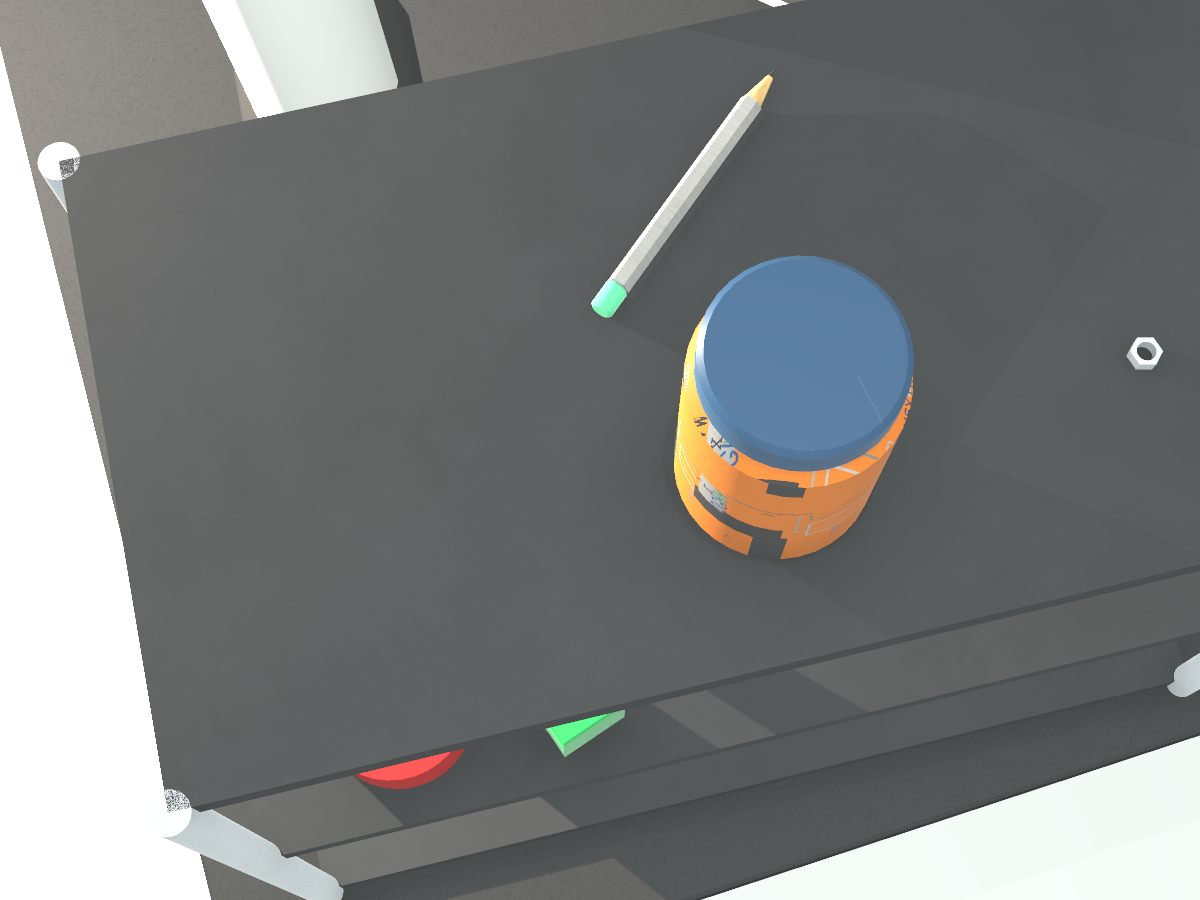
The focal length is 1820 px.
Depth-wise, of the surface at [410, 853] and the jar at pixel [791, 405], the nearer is the jar at pixel [791, 405].
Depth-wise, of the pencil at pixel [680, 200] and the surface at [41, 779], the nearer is the pencil at pixel [680, 200].
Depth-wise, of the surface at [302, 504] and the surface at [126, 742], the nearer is the surface at [302, 504].
